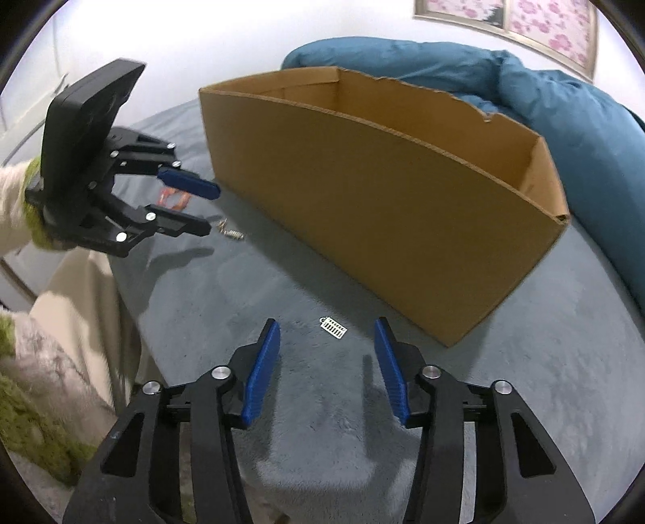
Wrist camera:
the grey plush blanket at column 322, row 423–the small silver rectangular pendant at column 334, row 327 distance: 6 cm.
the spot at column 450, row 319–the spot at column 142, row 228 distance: 20 cm.
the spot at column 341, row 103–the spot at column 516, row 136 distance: 24 cm.
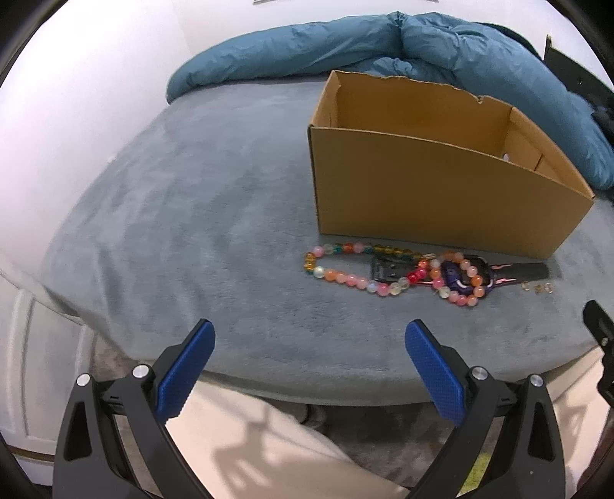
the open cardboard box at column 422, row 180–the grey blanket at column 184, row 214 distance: 26 cm.
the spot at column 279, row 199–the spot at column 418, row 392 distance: 24 cm.
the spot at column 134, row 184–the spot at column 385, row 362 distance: 46 cm.
